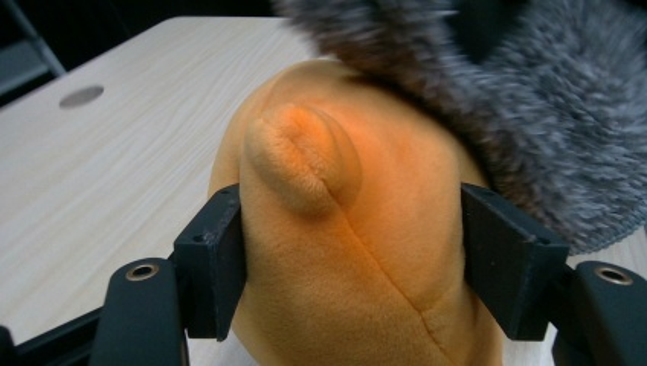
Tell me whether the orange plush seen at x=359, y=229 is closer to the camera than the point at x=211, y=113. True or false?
true
